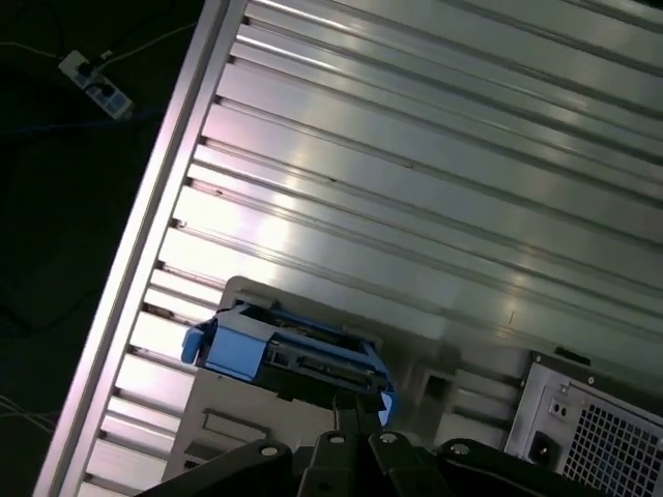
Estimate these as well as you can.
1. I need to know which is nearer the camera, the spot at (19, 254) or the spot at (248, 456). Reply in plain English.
Comparing the spot at (19, 254) with the spot at (248, 456), the nearer to the camera is the spot at (248, 456).
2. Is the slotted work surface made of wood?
No, it looks like metal.
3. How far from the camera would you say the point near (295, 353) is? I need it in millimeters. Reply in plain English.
The depth at the point near (295, 353) is 217 millimeters.
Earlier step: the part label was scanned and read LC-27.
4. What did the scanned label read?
LC-27
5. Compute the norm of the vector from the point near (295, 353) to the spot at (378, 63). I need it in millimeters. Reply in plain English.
The distance of the point near (295, 353) from the spot at (378, 63) is about 290 millimeters.
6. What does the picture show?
A black gripper reaches over a blue and black device on a grey tray, on a slotted metal table with a metal box with a mesh grille at the lower right and a power strip on the dark floor.
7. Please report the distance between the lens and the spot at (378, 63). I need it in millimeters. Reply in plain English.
The picture puts the spot at (378, 63) at a depth of 381 millimeters.
